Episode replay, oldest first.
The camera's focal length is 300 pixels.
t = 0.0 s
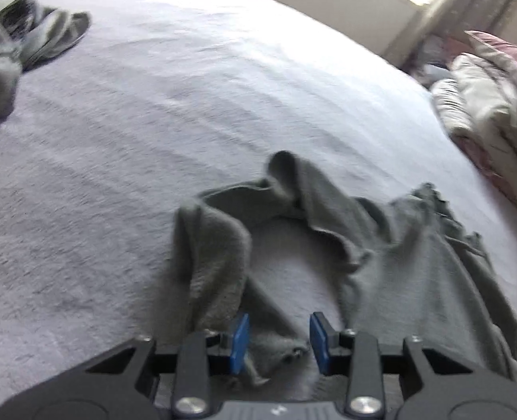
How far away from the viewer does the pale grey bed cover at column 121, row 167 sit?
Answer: 20.8 centimeters.
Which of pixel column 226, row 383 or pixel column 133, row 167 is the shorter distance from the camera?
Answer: Pixel column 226, row 383.
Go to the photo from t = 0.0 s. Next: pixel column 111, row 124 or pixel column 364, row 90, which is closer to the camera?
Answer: Pixel column 111, row 124.
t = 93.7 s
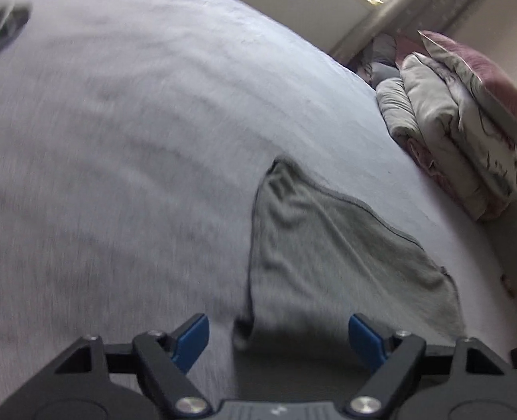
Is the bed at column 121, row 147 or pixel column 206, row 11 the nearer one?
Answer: The bed at column 121, row 147.
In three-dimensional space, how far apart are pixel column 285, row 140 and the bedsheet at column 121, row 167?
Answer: 23.8 centimeters.
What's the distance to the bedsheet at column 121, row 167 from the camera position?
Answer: 21.8 centimeters.
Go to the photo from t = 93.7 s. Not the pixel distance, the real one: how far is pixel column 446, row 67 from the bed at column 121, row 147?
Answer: 114.0 centimeters.
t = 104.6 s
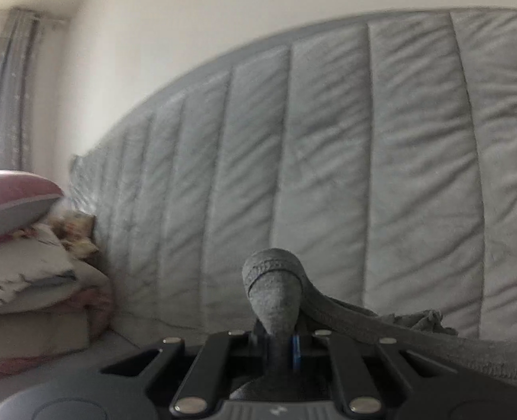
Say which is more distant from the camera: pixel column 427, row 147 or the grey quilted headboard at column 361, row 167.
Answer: The grey quilted headboard at column 361, row 167.
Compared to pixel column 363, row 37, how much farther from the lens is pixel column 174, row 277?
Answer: 15.9 centimeters.
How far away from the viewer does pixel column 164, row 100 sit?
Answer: 72.2 centimeters.
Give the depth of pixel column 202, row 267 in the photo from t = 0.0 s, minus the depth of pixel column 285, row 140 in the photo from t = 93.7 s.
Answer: -24.6 centimeters.
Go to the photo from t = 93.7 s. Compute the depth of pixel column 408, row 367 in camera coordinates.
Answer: 6.8 centimeters.
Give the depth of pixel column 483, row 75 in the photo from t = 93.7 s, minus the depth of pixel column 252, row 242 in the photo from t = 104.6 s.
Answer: 16.1 centimeters.
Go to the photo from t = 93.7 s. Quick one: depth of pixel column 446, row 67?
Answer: 86.2 centimeters.
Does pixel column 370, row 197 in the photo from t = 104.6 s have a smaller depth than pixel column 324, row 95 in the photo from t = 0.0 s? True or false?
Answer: True.
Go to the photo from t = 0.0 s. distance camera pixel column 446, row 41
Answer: 160.6 centimeters.
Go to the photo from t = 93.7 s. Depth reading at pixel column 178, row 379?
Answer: 6.7 centimeters.
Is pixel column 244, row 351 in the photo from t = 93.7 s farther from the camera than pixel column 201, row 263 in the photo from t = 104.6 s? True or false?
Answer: False.
